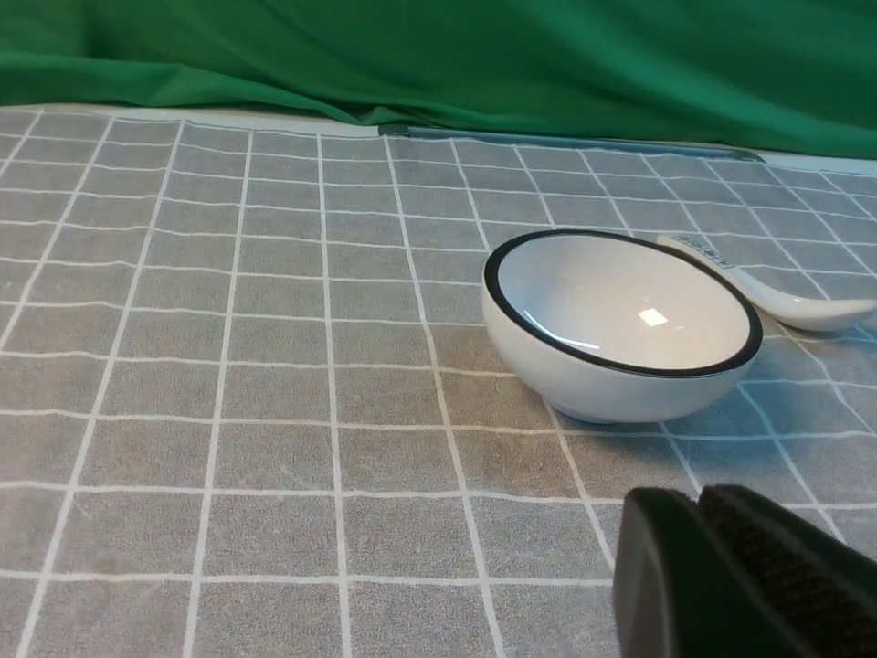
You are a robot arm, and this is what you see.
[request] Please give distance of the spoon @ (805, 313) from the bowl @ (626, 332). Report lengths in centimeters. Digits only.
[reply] 12
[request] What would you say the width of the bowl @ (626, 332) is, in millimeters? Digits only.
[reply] 109
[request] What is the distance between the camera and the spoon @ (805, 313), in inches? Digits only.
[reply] 17
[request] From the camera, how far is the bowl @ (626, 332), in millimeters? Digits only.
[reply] 372
